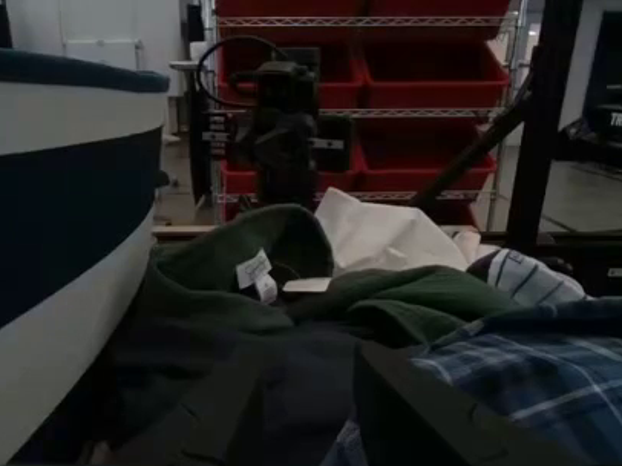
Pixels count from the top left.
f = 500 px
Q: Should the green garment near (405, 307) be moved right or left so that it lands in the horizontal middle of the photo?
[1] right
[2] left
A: [2] left
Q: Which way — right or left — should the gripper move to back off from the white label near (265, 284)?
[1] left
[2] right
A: [2] right
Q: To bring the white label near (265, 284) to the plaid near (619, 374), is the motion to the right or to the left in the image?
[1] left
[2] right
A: [2] right
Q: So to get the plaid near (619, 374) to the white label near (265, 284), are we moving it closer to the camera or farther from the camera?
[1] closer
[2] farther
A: [2] farther
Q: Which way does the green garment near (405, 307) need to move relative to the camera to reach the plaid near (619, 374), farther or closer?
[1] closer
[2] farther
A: [1] closer
